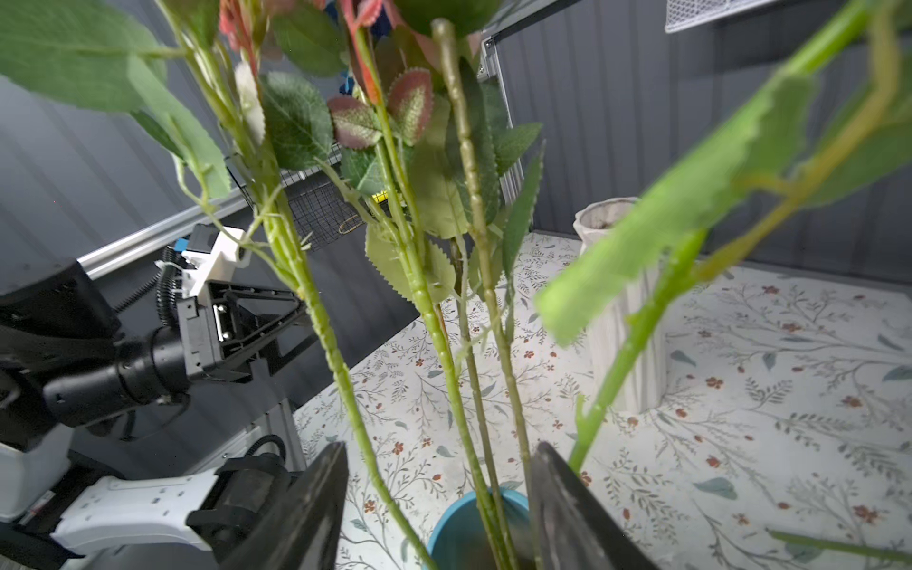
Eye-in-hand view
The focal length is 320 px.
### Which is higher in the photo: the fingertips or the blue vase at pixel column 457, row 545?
the fingertips

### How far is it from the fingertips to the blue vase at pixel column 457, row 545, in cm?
12.3

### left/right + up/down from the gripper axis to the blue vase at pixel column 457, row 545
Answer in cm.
right 1.2, down 11.8

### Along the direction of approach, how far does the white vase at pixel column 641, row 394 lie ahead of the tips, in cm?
21.5

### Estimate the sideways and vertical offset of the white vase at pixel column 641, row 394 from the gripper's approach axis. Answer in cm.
right 24.4, down 19.9

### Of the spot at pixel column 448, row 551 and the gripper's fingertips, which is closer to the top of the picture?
the gripper's fingertips

